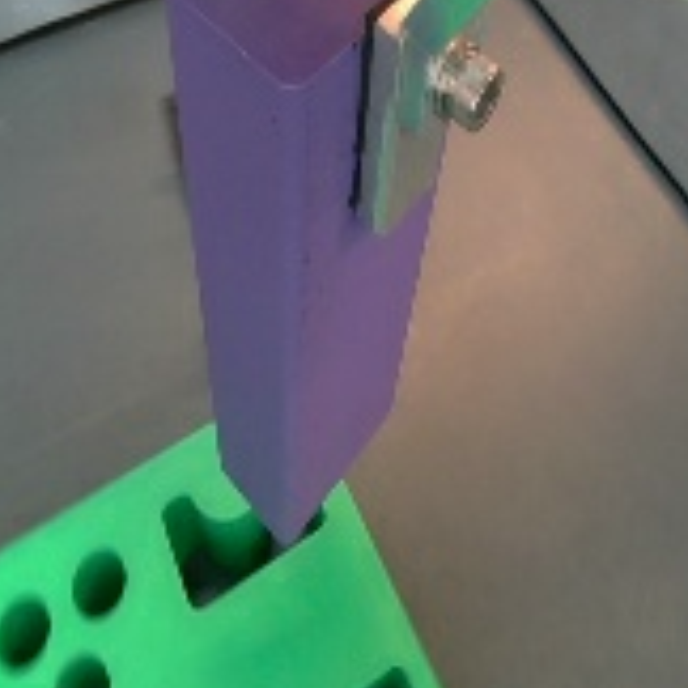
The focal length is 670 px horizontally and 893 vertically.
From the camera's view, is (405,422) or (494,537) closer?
(494,537)

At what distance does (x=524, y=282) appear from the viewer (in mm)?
403

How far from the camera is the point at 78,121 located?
44.6 cm

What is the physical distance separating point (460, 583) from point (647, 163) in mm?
257

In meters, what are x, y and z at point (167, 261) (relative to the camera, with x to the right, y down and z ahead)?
(-0.108, -0.038, 0.400)

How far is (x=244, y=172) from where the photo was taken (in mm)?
131

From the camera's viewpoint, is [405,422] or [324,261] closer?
[324,261]

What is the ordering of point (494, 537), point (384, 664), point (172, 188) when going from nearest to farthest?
1. point (384, 664)
2. point (494, 537)
3. point (172, 188)

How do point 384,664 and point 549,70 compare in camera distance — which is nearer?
point 384,664

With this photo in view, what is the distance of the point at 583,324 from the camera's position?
0.392 metres

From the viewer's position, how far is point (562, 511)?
34.6 cm

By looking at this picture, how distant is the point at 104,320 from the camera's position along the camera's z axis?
382 millimetres

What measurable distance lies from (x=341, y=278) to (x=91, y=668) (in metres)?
0.183

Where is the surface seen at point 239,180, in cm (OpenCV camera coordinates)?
(-2.1, -2.5, 13.3)

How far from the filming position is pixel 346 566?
27.9 cm

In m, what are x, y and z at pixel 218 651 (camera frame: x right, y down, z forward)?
(-0.049, 0.090, 0.263)

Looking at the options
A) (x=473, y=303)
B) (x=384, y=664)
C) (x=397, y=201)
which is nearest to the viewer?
(x=397, y=201)

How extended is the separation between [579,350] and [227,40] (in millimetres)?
315

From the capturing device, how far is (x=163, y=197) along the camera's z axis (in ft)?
1.381

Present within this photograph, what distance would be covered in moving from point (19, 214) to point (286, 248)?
0.339m

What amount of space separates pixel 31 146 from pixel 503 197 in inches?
12.45

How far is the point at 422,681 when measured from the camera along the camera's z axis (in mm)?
262

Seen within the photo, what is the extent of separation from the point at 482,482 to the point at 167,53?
0.321m
